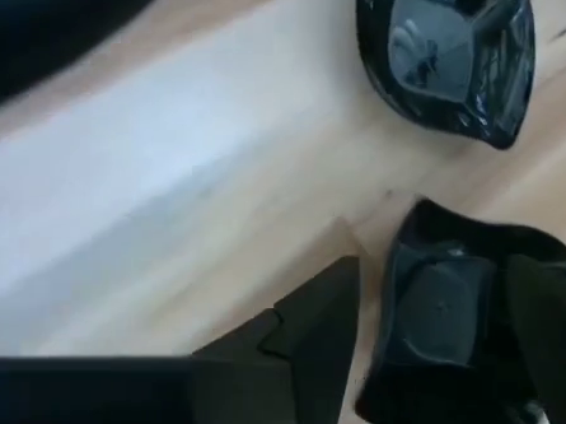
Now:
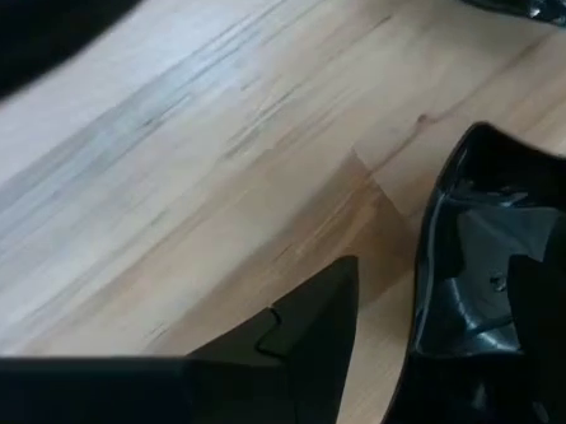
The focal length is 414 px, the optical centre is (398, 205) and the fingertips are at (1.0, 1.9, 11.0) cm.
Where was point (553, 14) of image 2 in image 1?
[473, 129]
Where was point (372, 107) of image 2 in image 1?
[355, 185]
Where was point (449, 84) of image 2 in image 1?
[406, 171]
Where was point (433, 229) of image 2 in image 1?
[394, 269]
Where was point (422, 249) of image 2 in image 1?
[386, 283]
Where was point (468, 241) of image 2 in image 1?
[419, 278]
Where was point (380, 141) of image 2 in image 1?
[360, 208]
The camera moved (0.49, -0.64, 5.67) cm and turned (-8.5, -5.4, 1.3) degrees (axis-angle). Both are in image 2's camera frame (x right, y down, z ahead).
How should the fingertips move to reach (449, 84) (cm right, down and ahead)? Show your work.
In image 1: (406, 171)
Lens distortion: small
With the camera's turn undone = (406, 171) rotated by (8.5, 5.4, -1.3) degrees = (444, 107)
Shift in y = 107 - 84 = 23 px
Pixels from centre = 107 - 205 = -98 px
Depth = (focal length * move down - pixels from centre * move ahead) / shift = (414 * (-0.64) - (-98) * 5.67) / 23 = (-264.96 - (-555.66)) / 23 = 290.7 / 23 = 12.6 cm
Right of the camera = (x - centre x) * depth / focal length = (449 - 398) * 12.6 / 414 = 1.6 cm
Down from the camera = (y - centre y) * depth / focal length = (84 - 205) * 12.6 / 414 = -3.7 cm
Offset = (right, down, depth) - fingertips = (1.6, -3.7, 12.6) - (1.0, 1.9, 11.0) = (0.6, -5.6, 1.6) cm
Between the fingers? no
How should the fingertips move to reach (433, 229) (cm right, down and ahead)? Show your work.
In image 1: (394, 269)
Lens distortion: small
With the camera's turn undone = (394, 269) rotated by (8.5, 5.4, -1.3) degrees = (434, 207)
Shift in y = 207 - 229 = -22 px
Pixels from centre = 207 - 205 = 2 px
Depth = (focal length * move down - pixels from centre * move ahead) / shift = (414 * (-0.64) - 2 * 5.67) / (-22) = (-264.96 - 11.34) / (-22) = -276.3 / (-22) = 12.6 cm
Right of the camera = (x - centre x) * depth / focal length = (433 - 398) * 12.6 / 414 = 1.1 cm
Down from the camera = (y - centre y) * depth / focal length = (229 - 205) * 12.6 / 414 = 0.7 cm
Offset = (right, down, depth) - fingertips = (1.1, 0.7, 12.6) - (1.0, 1.9, 11.0) = (0.1, -1.2, 1.6) cm
Between the fingers? no
